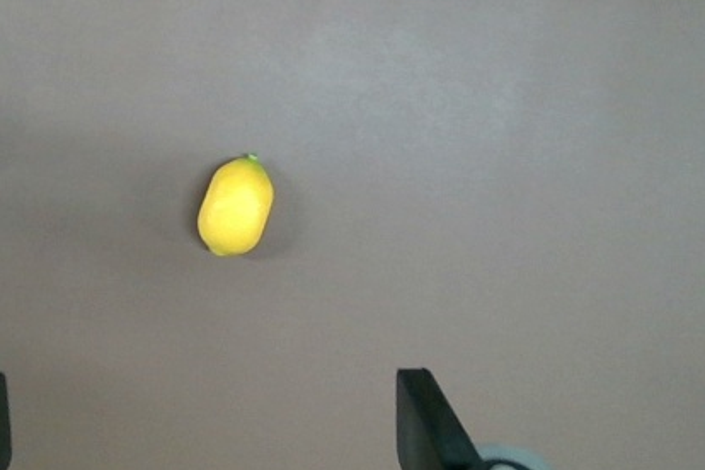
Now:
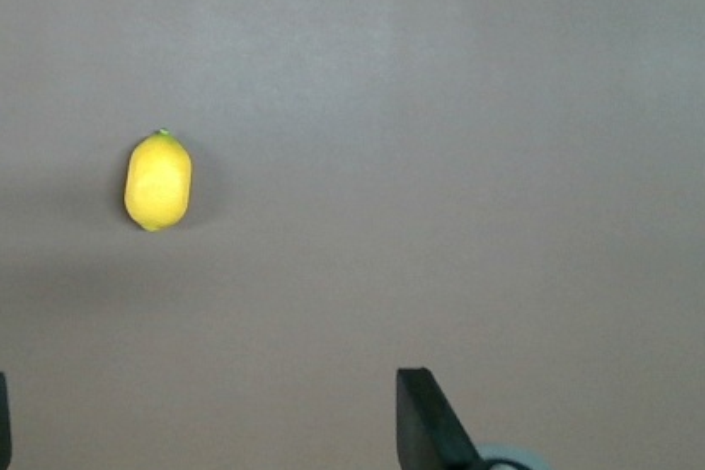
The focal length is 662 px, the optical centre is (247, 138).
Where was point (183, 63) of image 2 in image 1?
[287, 91]
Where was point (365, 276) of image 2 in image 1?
[429, 354]
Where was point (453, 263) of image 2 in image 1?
[529, 364]
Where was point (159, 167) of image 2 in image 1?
[239, 193]
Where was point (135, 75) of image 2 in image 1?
[237, 93]
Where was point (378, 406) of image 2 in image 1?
out of view
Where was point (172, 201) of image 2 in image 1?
[245, 230]
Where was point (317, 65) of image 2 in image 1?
[427, 122]
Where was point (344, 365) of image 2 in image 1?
[386, 441]
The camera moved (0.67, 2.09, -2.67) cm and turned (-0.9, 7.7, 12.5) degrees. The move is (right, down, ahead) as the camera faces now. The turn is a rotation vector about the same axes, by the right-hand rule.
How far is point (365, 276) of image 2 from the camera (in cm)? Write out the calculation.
Match in image 1: (429, 354)
Lens distortion: small
Corrected for the turn = (429, 354) rotated by (0.9, -7.7, -12.5) degrees = (376, 303)
Shift in y = 303 - 276 = 27 px
Pixels from centre = 303 - 138 = 165 px
Depth = (focal length × move down - pixels from centre × move ahead) / shift = (662 × 2.09 - 165 × (-2.67)) / 27 = (1383.58 - (-440.55)) / 27 = 1824.13 / 27 = 67.6 cm
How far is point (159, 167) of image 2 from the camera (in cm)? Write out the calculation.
Match in image 1: (239, 193)
Lens distortion: small
Corrected for the turn = (239, 193) rotated by (0.9, -7.7, -12.5) degrees = (161, 193)
Shift in y = 193 - 167 = 26 px
Pixels from centre = 193 - 138 = 55 px
Depth = (focal length × move down - pixels from centre × move ahead) / shift = (662 × 2.09 - 55 × (-2.67)) / 26 = (1383.58 - (-146.85)) / 26 = 1530.43 / 26 = 58.9 cm
